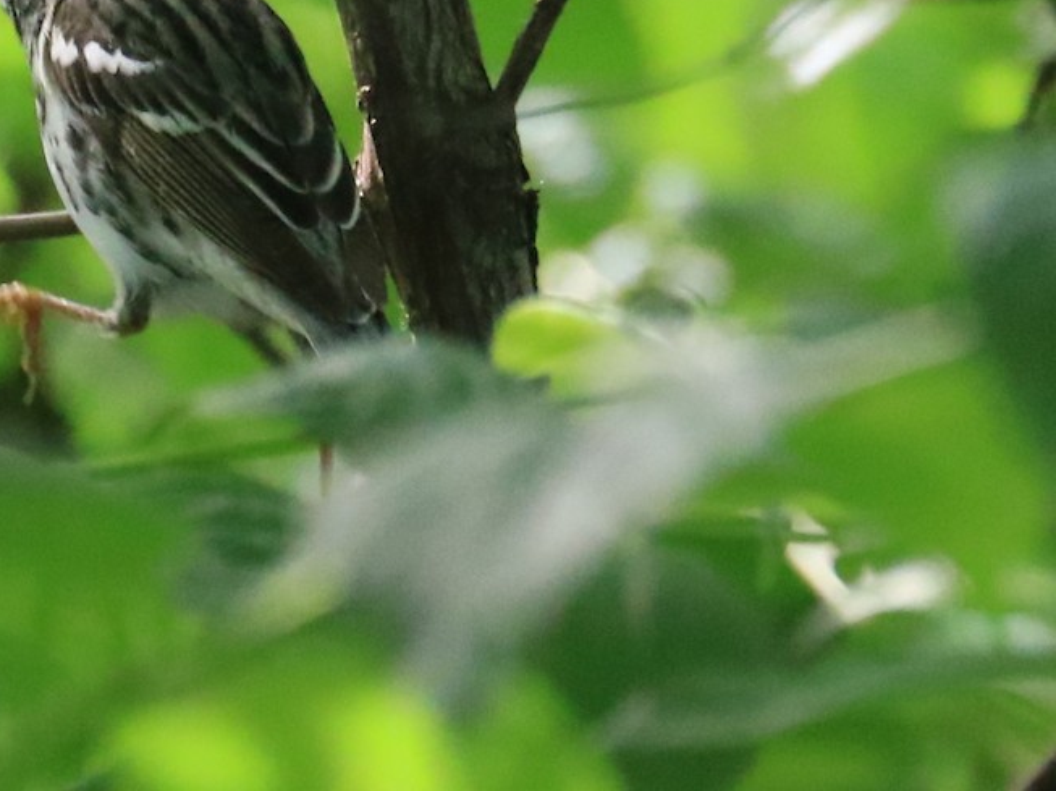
Q1. which of the green leaf at (558, 489) and pixel (549, 332) does the camera see from farther away
Reply in plain English.
A1. Looking at the green leaf at (558, 489) and pixel (549, 332), the one further back is pixel (549, 332).

Q2. which of pixel (434, 217) and pixel (505, 511) does the camera see from farther away
Reply in plain English.
A2. Looking at pixel (434, 217) and pixel (505, 511), the one further back is pixel (434, 217).

Q3. Report the depth value at pixel (453, 521). Report lengths in centimeters. Reply in plain English.
A3. The range from the camera to pixel (453, 521) is 43.8cm.

